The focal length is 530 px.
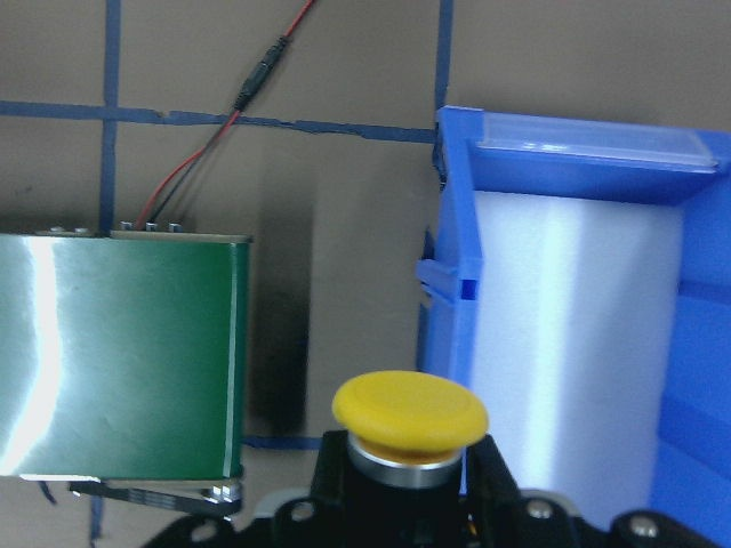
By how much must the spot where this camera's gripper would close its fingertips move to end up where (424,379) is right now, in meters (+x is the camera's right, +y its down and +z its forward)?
(0.005, -0.026, 0.000)

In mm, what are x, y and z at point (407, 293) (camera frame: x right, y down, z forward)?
(30, 15, 405)

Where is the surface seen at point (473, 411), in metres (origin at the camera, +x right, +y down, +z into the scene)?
(0.028, 0.037, 0.143)

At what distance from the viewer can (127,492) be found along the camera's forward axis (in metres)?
0.348

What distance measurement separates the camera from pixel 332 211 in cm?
39.6

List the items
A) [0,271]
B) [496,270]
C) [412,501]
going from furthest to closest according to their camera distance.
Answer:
[496,270] > [0,271] > [412,501]

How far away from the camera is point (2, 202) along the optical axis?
38.1 cm

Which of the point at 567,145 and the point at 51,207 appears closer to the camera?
the point at 567,145

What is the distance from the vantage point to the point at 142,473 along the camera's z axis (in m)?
0.332

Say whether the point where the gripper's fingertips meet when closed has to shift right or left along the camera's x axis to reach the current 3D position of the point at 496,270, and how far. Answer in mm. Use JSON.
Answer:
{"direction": "right", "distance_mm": 79}

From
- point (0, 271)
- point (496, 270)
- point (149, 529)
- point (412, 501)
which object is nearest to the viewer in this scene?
point (412, 501)

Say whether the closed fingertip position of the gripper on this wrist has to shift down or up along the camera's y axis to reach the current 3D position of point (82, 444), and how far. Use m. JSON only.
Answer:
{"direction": "down", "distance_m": 0.049}

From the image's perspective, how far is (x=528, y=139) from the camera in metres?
0.338

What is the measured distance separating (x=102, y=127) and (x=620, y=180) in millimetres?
364

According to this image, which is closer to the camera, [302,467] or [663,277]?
[663,277]

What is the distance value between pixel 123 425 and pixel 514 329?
26.8 cm

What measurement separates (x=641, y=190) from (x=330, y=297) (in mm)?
232

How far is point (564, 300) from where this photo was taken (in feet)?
1.253

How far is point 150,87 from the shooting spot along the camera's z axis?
1.247ft

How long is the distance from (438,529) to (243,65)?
13.63 inches

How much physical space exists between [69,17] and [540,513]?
42.8 centimetres

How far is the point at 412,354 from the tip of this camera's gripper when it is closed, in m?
0.250

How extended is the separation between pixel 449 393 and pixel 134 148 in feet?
1.066

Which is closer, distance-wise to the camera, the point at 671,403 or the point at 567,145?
the point at 567,145

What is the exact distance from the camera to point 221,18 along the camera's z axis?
1.243ft

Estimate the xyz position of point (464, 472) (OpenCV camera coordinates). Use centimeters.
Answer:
(2.7, 5.5, 14.7)

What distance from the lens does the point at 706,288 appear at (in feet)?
1.177
